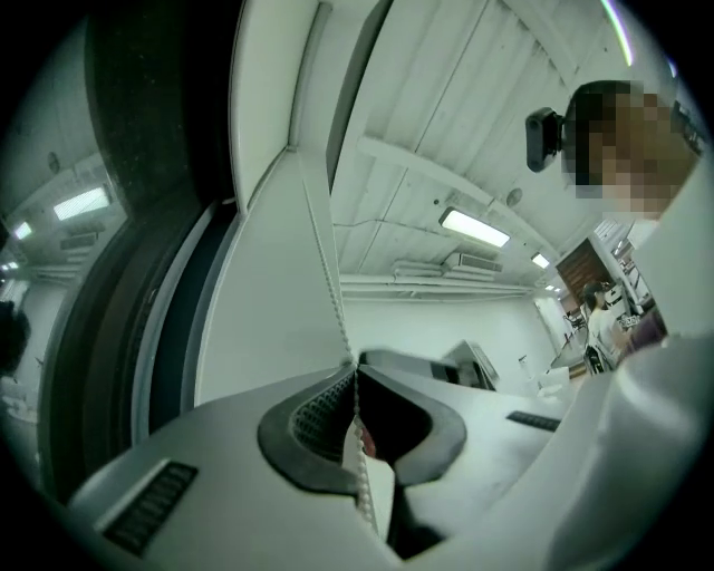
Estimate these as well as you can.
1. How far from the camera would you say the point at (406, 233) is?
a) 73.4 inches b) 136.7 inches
a
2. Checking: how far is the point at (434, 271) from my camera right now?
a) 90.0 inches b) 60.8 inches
a
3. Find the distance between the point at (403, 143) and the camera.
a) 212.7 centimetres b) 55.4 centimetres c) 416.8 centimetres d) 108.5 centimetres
d
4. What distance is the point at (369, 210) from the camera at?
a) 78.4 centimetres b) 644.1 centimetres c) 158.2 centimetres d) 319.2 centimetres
c
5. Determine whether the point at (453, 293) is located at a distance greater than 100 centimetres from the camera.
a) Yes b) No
a
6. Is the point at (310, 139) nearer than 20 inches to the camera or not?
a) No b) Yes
a
